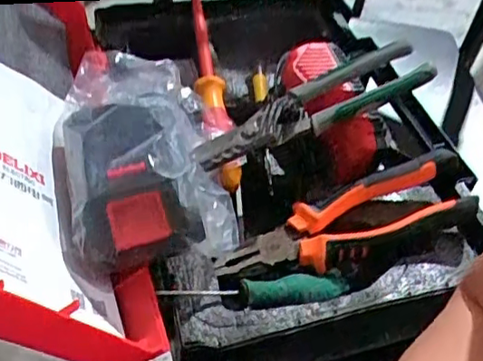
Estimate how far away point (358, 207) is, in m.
0.435
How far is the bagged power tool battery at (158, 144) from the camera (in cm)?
43.7
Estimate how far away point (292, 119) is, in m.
0.457
